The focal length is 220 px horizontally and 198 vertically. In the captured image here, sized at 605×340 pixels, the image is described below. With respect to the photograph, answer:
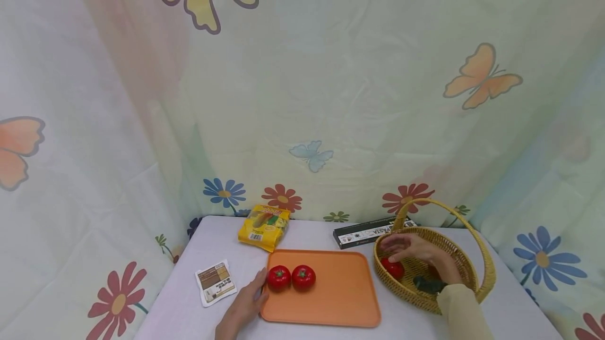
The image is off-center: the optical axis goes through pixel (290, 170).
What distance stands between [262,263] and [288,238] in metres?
0.14

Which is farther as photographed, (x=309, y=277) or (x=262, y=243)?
(x=262, y=243)

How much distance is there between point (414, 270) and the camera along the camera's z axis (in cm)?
66.3

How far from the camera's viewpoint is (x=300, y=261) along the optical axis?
27.47 inches

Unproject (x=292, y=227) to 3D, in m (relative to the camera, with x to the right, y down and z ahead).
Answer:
(0.008, 0.232, 0.822)

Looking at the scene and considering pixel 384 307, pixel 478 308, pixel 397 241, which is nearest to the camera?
pixel 478 308

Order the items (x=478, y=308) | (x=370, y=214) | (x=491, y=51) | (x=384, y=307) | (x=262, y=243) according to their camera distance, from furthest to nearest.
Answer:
(x=370, y=214) → (x=262, y=243) → (x=384, y=307) → (x=491, y=51) → (x=478, y=308)

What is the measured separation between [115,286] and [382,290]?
2.130ft

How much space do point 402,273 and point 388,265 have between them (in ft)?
0.14

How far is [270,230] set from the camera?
741mm

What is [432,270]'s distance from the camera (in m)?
0.64

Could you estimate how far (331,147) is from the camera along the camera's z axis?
0.62 m

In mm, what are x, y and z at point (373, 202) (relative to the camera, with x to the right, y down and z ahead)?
(286, 121, 774)

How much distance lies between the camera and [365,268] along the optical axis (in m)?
0.66

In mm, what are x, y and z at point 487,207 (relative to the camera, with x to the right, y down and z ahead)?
(639, 133, 730)

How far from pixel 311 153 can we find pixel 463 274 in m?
0.55

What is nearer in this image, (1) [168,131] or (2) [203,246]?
(1) [168,131]

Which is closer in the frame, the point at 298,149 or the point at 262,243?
the point at 298,149

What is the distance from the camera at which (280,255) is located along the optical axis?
719 mm

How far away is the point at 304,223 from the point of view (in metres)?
0.84

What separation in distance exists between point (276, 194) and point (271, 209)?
75 mm

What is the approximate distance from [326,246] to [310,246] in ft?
0.18

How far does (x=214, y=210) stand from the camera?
2.900 ft
